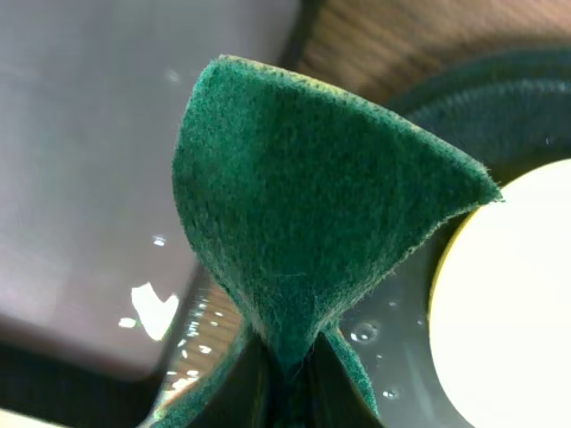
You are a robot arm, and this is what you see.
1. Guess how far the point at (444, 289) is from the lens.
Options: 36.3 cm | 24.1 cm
24.1 cm
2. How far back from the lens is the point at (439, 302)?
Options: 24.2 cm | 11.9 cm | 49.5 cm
24.2 cm
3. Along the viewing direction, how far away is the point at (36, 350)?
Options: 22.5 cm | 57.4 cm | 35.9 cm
22.5 cm
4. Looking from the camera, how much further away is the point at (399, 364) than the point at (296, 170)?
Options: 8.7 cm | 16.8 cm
16.8 cm
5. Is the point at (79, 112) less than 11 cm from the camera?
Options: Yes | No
No
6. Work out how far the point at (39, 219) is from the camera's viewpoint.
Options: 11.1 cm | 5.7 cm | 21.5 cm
21.5 cm
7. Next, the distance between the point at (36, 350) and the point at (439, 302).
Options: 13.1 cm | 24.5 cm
24.5 cm
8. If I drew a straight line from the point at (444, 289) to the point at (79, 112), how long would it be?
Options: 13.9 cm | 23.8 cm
23.8 cm
